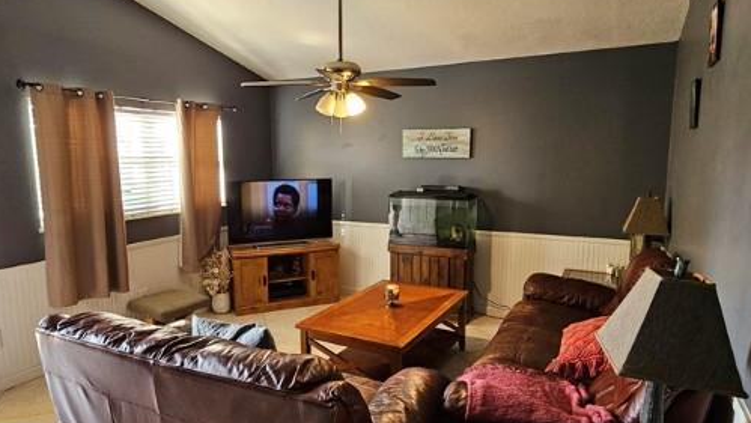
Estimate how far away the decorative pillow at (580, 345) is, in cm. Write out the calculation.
Edge pixels: (586, 319), (586, 382)
True size ≈ 27.1 cm
Size in pixels = 382 − 319 = 63 px
Focal length ≈ 480 px
Depth = focal length × true size ÷ size in pixels = 480 × 27.1 ÷ 63 = 206.5 cm
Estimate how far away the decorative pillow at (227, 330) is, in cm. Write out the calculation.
Edge pixels: (189, 324), (274, 338)
True size ≈ 34.8 cm
Size in pixels = √((274 − 189)² + (338 − 324)²) = 86 px
Depth = focal length × true size ÷ size in pixels = 480 × 34.8 ÷ 86 = 194.2 cm
